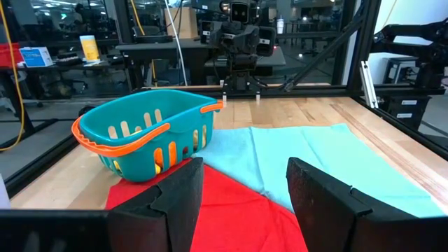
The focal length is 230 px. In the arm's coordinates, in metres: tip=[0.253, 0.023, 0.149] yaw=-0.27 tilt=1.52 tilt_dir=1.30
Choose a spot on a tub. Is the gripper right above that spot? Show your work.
Tub: pixel (133, 136)
Spot straight below the gripper: below the picture
Error right in the picture ≈ -0.136 m
Error up in the picture ≈ 0.180 m
Picture right, in the arm's axes = (cos(yaw), sin(yaw)) = (cos(-0.27), sin(-0.27)) = (0.964, -0.267)
Picture up, in the arm's axes = (-sin(yaw), cos(yaw)) = (0.267, 0.964)
Move = error right × picture right + error up × picture up = -0.136 × (0.964, -0.267) + 0.180 × (0.267, 0.964) = (-0.083, 0.210) m
Goal = tip + move = (0.253, 0.023) + (-0.083, 0.210) = (0.170, 0.233) m
Length of the move = √((-0.083)² + 0.210²) = 0.226 m
Lined up (within 0.02 m)? 0.226 ≥ 0.02, so no
